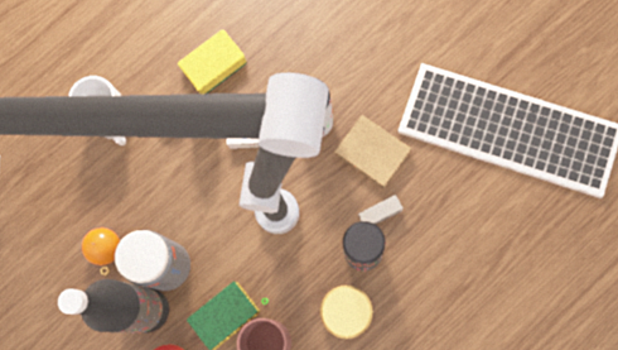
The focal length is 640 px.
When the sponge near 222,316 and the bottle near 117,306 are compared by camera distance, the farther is the sponge.
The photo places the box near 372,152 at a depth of 110.6 cm.
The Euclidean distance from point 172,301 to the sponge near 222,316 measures 10.2 cm.
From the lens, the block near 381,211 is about 107.6 cm away.
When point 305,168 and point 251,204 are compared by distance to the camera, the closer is point 251,204.
